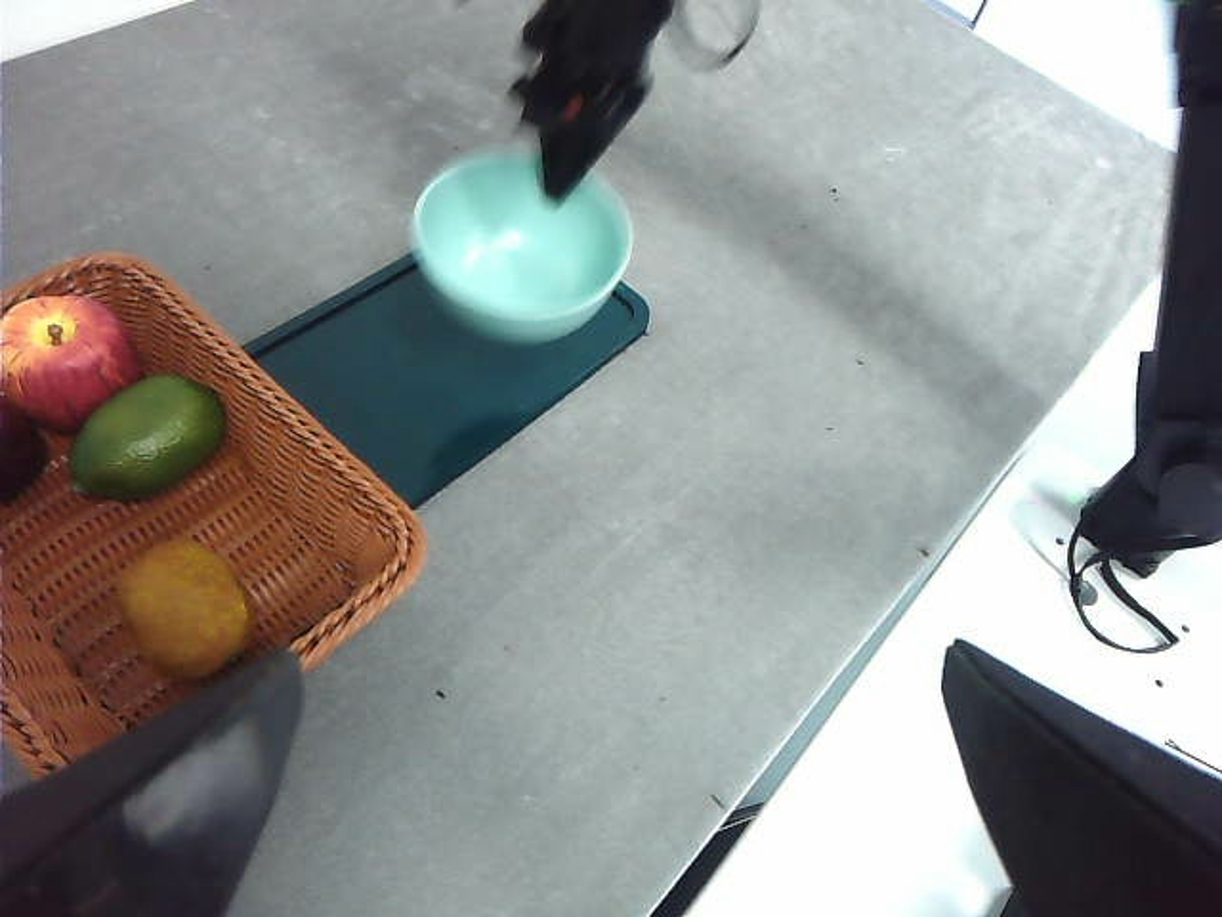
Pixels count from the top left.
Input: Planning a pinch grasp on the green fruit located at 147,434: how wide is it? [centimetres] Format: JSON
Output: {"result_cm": 5.5}
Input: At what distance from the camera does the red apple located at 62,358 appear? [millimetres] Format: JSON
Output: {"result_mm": 457}
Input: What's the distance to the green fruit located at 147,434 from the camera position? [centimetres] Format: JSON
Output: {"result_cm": 46.1}
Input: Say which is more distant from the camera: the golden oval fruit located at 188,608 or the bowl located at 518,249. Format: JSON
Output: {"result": "bowl"}
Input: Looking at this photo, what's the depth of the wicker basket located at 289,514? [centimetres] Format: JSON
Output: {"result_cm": 49.9}
